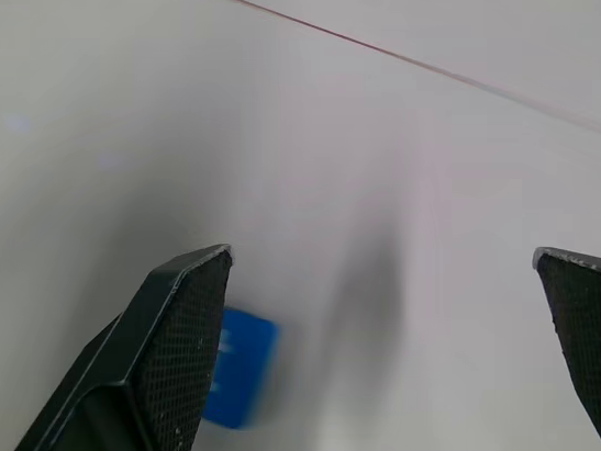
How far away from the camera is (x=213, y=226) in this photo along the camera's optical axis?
5.88 inches

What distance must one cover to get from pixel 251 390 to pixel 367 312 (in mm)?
48

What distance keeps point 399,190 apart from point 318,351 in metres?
0.077

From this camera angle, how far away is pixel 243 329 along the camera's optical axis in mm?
131

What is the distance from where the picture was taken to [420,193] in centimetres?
18.0

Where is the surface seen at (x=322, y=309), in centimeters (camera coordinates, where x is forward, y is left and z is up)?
(14.6, -0.7, -2.8)

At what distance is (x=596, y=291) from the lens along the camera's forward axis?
0.248 ft

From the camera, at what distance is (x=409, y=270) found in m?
0.161

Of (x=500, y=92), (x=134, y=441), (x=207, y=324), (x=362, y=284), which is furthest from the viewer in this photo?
(x=500, y=92)

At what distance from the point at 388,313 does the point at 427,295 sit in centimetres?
1.8

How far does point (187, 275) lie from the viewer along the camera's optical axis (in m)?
0.076

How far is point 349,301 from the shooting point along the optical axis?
15.0 cm

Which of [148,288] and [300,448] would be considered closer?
[148,288]

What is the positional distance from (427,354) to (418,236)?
1.81 inches

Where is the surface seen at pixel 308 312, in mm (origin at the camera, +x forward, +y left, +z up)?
(144, -3, -29)

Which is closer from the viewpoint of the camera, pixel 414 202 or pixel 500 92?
pixel 414 202

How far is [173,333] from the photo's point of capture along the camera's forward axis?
6.7 cm

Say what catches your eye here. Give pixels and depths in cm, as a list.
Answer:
- block (241, 380): 12.5 cm
